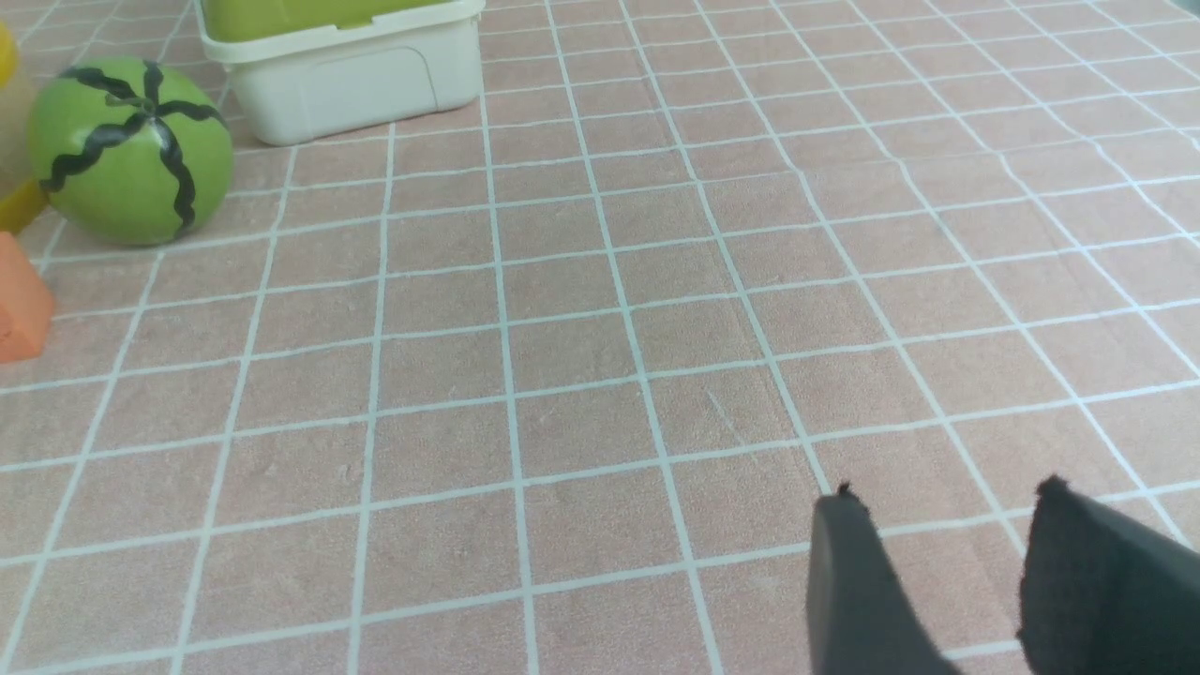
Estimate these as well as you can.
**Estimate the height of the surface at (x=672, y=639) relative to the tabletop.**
0 mm

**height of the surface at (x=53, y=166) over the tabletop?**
50 mm

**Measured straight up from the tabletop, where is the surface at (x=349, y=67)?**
37 mm

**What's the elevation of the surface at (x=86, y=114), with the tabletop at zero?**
64 mm

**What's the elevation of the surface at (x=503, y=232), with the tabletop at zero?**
0 mm

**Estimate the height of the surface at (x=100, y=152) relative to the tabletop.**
53 mm

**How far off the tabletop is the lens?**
207 mm

